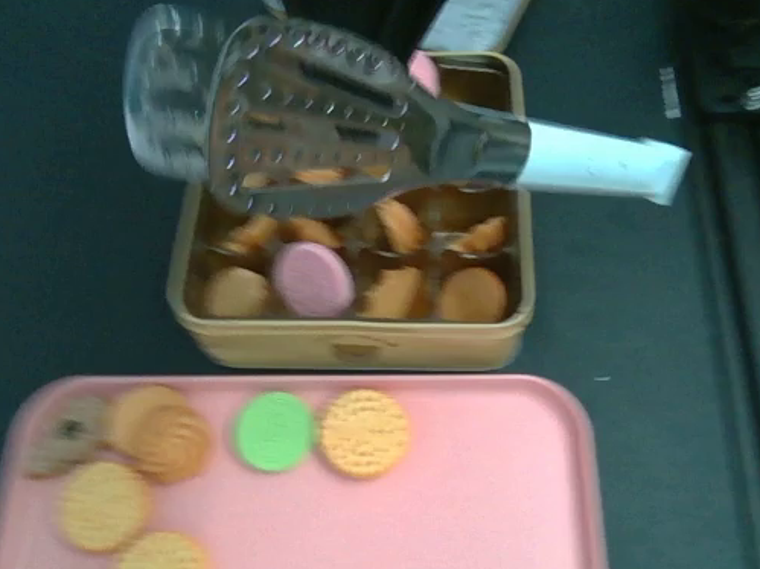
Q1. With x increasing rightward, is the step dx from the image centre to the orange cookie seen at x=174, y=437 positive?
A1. no

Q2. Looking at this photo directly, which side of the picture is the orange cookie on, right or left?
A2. left

